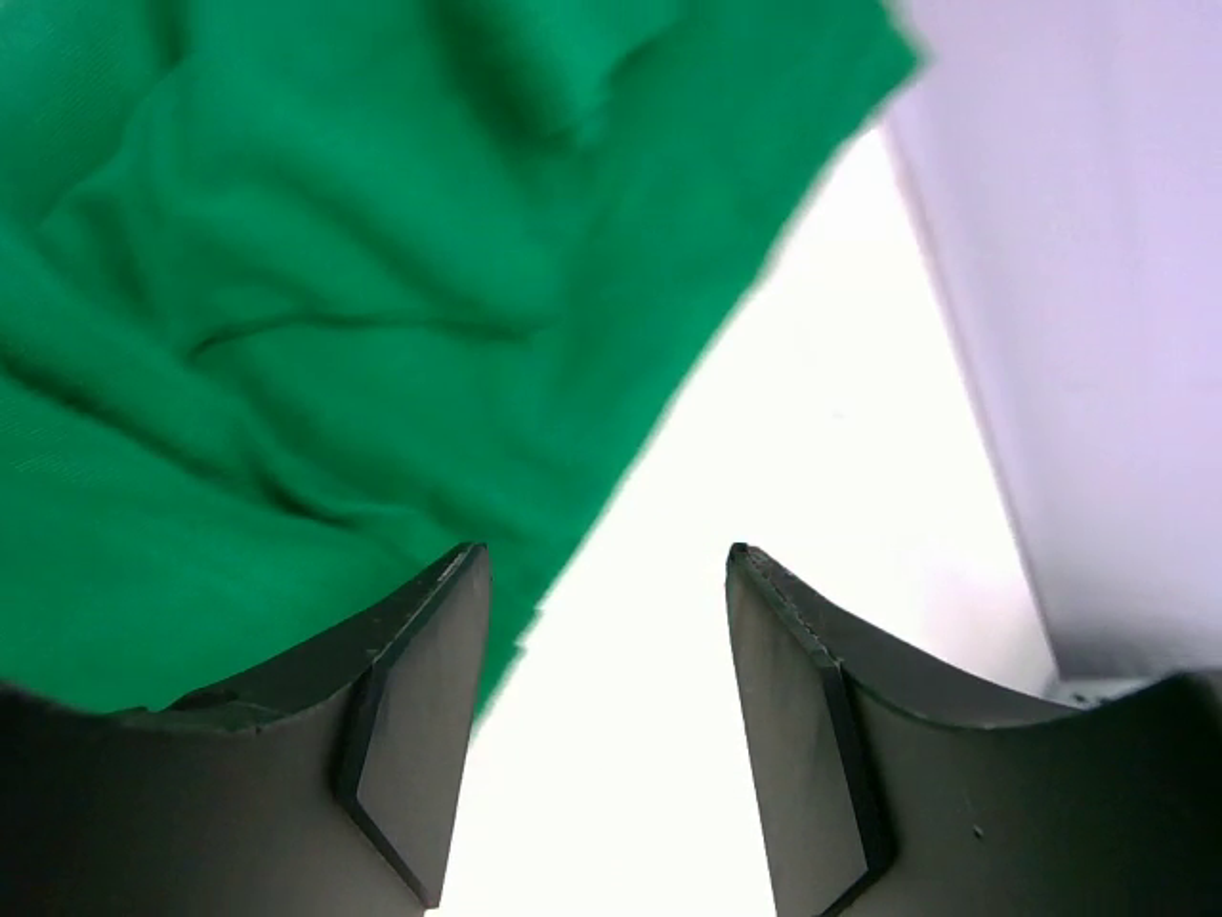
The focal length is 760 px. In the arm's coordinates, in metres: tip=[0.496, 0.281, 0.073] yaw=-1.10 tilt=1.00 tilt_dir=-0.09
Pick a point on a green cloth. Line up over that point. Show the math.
Green cloth: at (367, 276)
Going straight down, the gripper lands at: (454, 523)
Gap right in the image ~ -0.022 m
Gap up in the image ~ 0.062 m
Image right, in the arm's axes = (cos(yaw), sin(yaw)) = (cos(-1.10), sin(-1.10)) = (0.454, -0.891)
Image up, in the arm's axes = (-sin(yaw), cos(yaw)) = (0.891, 0.454)
Move = gap right * image right + gap up * image up = -0.022 * (0.454, -0.891) + 0.062 * (0.891, 0.454) = (0.045, 0.048) m
Goal = tip + move = (0.496, 0.281) + (0.045, 0.048) = (0.541, 0.329) m
Distance to move = sqrt(0.045**2 + 0.048**2) = 0.066 m
Lined up already (within 0.02 m)? 0.066 >= 0.02, so no
